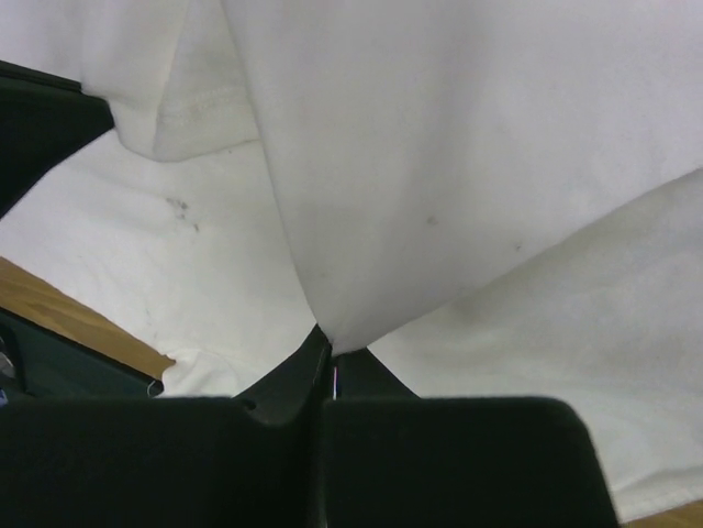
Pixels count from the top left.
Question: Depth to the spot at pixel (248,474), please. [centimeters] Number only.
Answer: 4.2

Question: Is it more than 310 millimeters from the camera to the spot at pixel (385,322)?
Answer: no

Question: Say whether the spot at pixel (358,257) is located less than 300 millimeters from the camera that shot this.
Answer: yes

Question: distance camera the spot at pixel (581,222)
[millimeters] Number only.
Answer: 125

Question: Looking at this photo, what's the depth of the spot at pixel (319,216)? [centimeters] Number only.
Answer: 12.1

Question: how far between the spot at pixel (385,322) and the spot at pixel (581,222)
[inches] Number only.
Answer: 2.5

